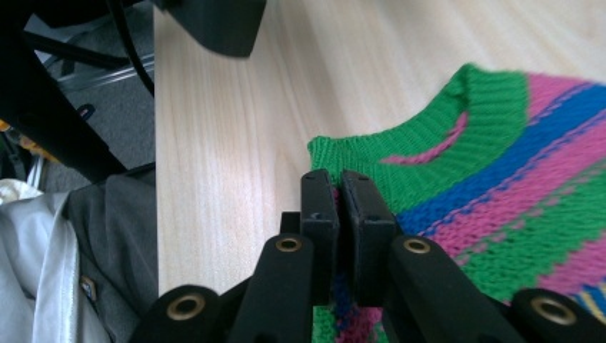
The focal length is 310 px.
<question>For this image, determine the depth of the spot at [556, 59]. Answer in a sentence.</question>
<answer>From the lens, the spot at [556, 59] is about 0.162m away.</answer>
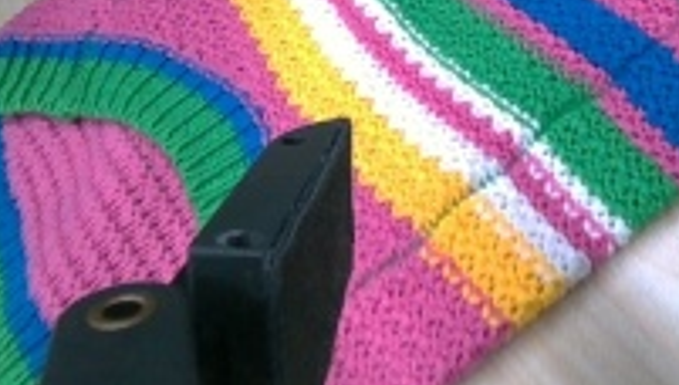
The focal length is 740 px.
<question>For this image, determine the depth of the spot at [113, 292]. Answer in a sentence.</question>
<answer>From the lens, the spot at [113, 292] is about 0.074m away.</answer>
